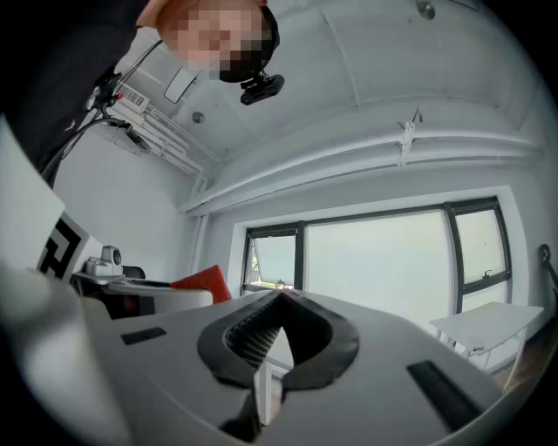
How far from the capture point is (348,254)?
127.3cm

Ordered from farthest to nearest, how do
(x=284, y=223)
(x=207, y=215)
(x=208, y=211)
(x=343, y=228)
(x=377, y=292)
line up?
(x=207, y=215) → (x=208, y=211) → (x=284, y=223) → (x=343, y=228) → (x=377, y=292)

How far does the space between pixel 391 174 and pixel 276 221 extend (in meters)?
1.319

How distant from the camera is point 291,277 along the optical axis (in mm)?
1663

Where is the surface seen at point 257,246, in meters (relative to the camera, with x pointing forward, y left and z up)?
(2.013, 0.371, -0.367)

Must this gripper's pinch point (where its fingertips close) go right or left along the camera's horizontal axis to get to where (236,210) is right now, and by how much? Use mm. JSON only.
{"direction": "left", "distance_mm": 648}

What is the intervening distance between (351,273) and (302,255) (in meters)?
0.550

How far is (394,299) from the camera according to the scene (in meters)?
0.914

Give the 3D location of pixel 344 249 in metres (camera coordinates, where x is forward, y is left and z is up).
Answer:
(1.306, -0.671, -0.278)

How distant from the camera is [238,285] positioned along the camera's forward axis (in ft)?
5.528

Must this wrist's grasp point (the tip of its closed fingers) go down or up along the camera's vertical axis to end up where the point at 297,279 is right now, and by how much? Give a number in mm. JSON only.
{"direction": "down", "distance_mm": 559}

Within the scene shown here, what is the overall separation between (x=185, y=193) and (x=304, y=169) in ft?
7.433

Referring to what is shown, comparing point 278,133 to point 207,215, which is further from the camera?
point 207,215

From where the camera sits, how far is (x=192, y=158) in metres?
2.051

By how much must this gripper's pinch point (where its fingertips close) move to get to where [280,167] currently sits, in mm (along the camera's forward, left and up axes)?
(878, 2, 490)

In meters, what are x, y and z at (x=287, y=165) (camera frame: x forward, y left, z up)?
(0.954, -0.044, 0.446)

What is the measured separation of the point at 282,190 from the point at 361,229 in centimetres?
94.5

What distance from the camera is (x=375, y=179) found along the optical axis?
1.014 meters

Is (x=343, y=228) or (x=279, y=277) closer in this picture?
(x=343, y=228)

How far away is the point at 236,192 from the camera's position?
1.437 metres

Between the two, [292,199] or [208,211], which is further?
[208,211]

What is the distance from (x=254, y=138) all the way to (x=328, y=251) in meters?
2.097

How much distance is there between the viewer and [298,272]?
55.00 inches

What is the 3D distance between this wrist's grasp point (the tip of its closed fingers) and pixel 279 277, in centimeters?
179.4

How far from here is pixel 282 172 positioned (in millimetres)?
1147

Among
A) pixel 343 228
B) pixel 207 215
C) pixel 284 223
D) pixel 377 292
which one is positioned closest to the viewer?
pixel 377 292

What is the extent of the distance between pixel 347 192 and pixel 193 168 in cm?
251.0
